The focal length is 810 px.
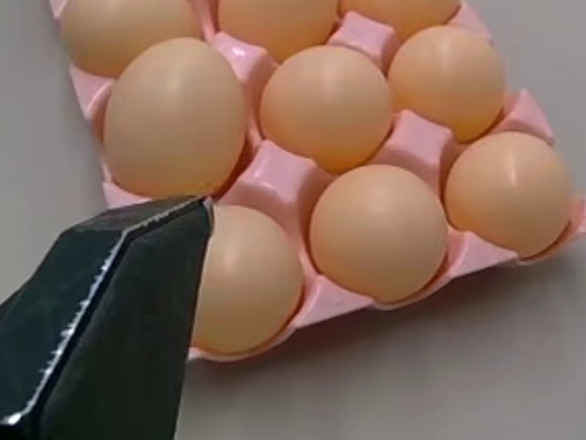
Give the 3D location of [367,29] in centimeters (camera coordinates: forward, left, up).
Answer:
(27.4, -2.5, 6.5)

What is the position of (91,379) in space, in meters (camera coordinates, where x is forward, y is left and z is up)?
(0.067, 0.015, -0.012)

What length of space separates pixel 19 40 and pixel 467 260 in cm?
19.0

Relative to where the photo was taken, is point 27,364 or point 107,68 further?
point 107,68

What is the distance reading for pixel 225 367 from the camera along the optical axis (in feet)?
0.765

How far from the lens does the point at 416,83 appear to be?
252 mm

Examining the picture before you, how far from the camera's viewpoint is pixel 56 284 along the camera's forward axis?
71 millimetres

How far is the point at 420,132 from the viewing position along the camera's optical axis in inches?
9.88

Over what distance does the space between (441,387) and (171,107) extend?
0.108 metres

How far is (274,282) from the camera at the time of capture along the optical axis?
20.6cm

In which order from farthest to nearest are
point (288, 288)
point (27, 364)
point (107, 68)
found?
point (107, 68) > point (288, 288) > point (27, 364)

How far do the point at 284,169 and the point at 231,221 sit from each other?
0.030 meters

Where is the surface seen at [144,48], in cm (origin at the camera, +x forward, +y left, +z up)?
(25.3, 4.4, 5.2)

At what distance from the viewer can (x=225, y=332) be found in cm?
20.7

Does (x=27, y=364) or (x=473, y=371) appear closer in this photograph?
(x=27, y=364)

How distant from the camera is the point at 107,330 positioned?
70 mm

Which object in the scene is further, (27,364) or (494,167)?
(494,167)

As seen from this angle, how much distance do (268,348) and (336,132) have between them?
6.6 cm

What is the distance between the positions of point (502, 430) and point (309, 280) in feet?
0.219

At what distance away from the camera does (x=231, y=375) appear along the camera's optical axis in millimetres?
232

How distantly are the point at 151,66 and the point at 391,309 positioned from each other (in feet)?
0.327

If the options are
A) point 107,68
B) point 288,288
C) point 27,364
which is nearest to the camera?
point 27,364

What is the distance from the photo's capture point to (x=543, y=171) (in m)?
0.229
